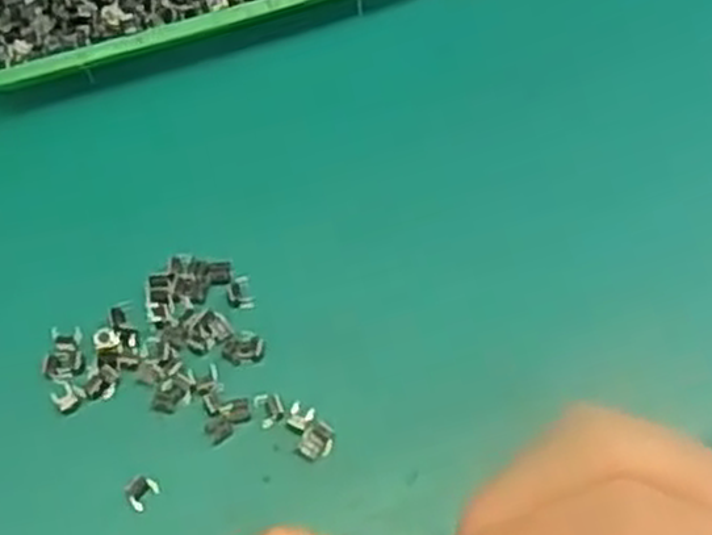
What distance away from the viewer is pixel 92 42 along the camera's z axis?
12.96 inches

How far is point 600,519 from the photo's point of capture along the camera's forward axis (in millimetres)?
202

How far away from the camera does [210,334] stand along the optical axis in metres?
0.31

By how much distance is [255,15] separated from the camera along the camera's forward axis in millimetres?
339

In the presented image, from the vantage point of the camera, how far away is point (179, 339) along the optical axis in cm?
30.6

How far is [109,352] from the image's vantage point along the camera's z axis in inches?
11.86

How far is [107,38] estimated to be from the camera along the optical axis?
329mm
